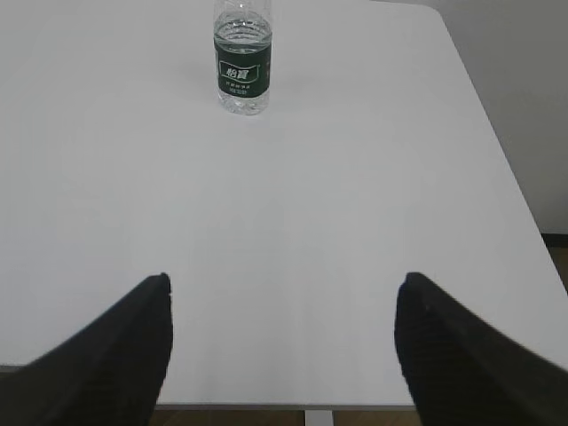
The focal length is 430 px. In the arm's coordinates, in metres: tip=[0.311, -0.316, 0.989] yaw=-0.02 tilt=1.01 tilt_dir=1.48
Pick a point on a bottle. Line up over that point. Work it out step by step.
Bottle: at (243, 63)
Where the gripper would land: (240, 407)
Gap right in the picture ≈ -0.009 m
Gap up in the picture ≈ 0.313 m
Picture right, in the arm's axes = (cos(yaw), sin(yaw)) = (cos(-0.02), sin(-0.02)) = (1.000, -0.020)
Picture up, in the arm's axes = (-sin(yaw), cos(yaw)) = (0.020, 1.000)
Move = gap right × picture right + gap up × picture up = -0.009 × (1.000, -0.020) + 0.313 × (0.020, 1.000) = (-0.003, 0.313) m
New position = tip + move = (0.311, -0.316) + (-0.003, 0.313) = (0.308, -0.003) m
Distance to move = √((-0.003)² + 0.313²) = 0.313 m
Lined up already (within 0.02 m)? 0.313 ≥ 0.02, so no
